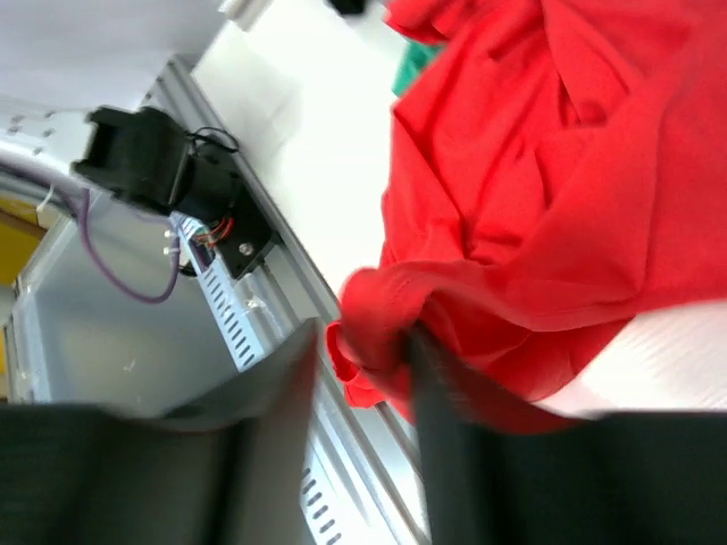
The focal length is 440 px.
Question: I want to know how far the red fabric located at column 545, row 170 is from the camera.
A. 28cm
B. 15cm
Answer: A

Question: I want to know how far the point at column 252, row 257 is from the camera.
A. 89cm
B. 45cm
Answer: B

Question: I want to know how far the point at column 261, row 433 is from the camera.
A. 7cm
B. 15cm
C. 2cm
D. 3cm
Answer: A

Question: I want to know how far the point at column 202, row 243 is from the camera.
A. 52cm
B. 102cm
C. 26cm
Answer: A

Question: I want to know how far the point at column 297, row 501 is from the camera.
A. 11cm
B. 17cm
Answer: A

